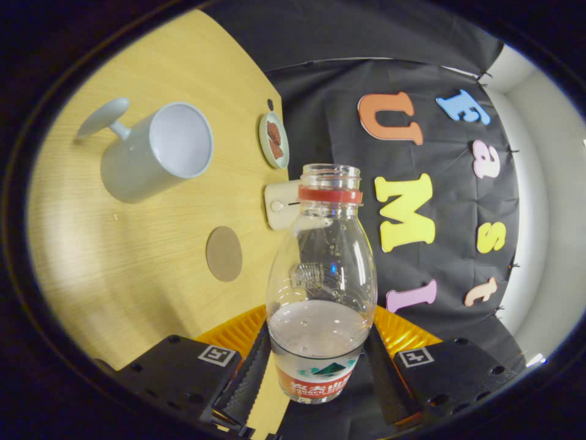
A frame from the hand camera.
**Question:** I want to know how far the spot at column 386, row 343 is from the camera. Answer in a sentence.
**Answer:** The camera is separated from the spot at column 386, row 343 by 0.071 m.

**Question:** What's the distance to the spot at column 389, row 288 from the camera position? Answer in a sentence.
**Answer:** The photo places the spot at column 389, row 288 at a depth of 0.809 m.

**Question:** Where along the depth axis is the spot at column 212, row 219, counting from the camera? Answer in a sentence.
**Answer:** The distance between the lens and the spot at column 212, row 219 is 0.291 m.

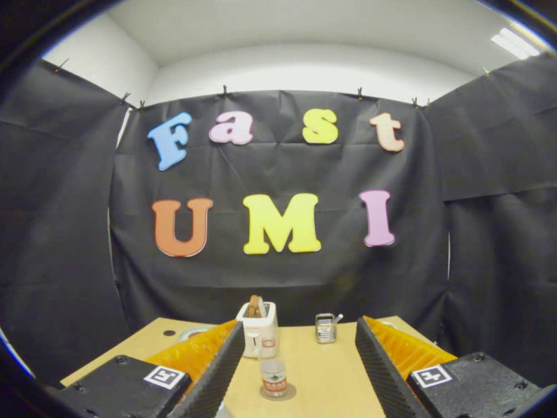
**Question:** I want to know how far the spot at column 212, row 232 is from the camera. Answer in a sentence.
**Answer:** The camera is separated from the spot at column 212, row 232 by 1.017 m.

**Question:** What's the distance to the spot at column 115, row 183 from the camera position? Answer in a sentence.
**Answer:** The photo places the spot at column 115, row 183 at a depth of 1.035 m.

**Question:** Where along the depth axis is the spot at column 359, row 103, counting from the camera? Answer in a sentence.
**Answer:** The distance between the lens and the spot at column 359, row 103 is 1.176 m.

